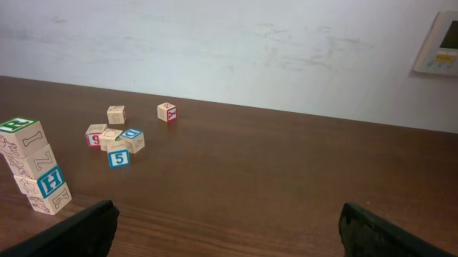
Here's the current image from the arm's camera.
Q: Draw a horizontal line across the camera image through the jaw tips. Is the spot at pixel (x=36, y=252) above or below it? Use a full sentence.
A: In the camera image, the spot at pixel (x=36, y=252) is below the jaw tips.
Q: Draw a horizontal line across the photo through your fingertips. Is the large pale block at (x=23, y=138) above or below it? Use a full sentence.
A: The large pale block at (x=23, y=138) appears above the fingertips in the photo.
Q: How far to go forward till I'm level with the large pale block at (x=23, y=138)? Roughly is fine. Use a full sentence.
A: For the fingertips to be even with the large pale block at (x=23, y=138), the arm must advance 13 cm.
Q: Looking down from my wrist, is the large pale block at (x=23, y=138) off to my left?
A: yes
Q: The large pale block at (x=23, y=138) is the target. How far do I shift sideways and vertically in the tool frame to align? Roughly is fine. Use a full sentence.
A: To center the large pale block at (x=23, y=138) on the tool axis, the gripper moves 21 cm left and 4 cm down.
